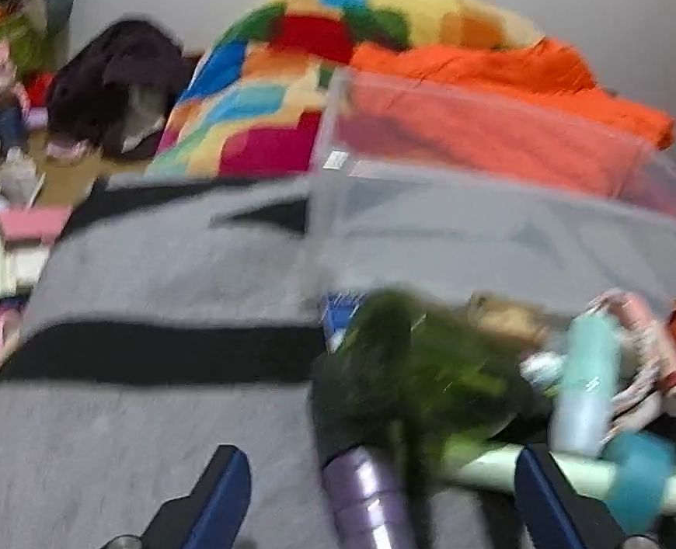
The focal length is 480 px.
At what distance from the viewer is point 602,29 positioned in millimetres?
1556

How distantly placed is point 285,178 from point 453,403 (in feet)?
0.764

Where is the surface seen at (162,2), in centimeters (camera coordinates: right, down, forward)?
(-66.1, -101.5, 147.6)

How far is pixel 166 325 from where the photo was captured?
0.204 metres

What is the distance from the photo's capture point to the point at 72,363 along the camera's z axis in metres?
0.179

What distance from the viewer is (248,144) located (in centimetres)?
51.9

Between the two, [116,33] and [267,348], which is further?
[116,33]

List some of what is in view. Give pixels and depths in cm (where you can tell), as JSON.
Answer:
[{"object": "mint bottle", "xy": [587, 389], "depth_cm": 17.3}, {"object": "clear plastic box", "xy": [509, 226]}, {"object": "dark green bottle", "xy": [423, 366], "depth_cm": 13.1}, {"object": "blue ring", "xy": [641, 474]}, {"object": "pale green tube", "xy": [493, 463], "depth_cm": 15.0}, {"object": "purple cylinder", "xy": [373, 521], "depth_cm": 12.6}]

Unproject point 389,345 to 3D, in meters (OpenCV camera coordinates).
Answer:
(0.015, 0.020, 0.134)

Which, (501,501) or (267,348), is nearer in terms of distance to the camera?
(501,501)

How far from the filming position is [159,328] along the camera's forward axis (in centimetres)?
20.3

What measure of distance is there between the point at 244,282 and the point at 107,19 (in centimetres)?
179.6

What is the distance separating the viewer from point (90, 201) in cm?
29.0

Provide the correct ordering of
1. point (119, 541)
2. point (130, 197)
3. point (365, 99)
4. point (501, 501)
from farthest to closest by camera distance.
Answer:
point (365, 99), point (130, 197), point (501, 501), point (119, 541)

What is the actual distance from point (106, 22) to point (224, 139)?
1458 mm

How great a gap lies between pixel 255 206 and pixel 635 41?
206.8 centimetres

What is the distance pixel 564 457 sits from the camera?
0.151 metres

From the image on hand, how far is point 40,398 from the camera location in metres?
0.162
